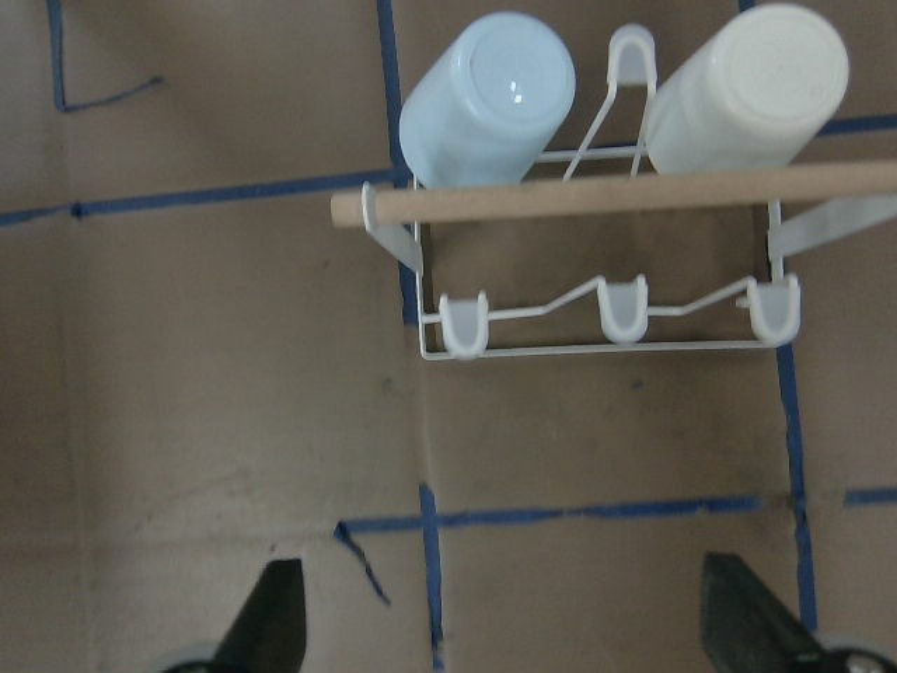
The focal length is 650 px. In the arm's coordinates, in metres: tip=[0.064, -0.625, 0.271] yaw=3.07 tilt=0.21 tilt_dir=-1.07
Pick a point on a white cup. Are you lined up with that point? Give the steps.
White cup: at (487, 108)
Spot straight below the gripper: (519, 459)
Error right in the image ≈ -0.008 m
Error up in the image ≈ 0.168 m
Image right, in the arm's axes = (cos(yaw), sin(yaw)) = (cos(3.07), sin(3.07)) = (-0.997, 0.072)
Image up, in the arm's axes = (-sin(yaw), cos(yaw)) = (-0.072, -0.997)
Move = error right × image right + error up × image up = -0.008 × (-0.997, 0.072) + 0.168 × (-0.072, -0.997) = (-0.004, -0.168) m
Target = tip + move = (0.064, -0.625) + (-0.004, -0.168) = (0.060, -0.793) m
Distance to move = √((-0.004)² + (-0.168)²) = 0.168 m
Lined up (within 0.02 m)? 0.168 ≥ 0.02, so no
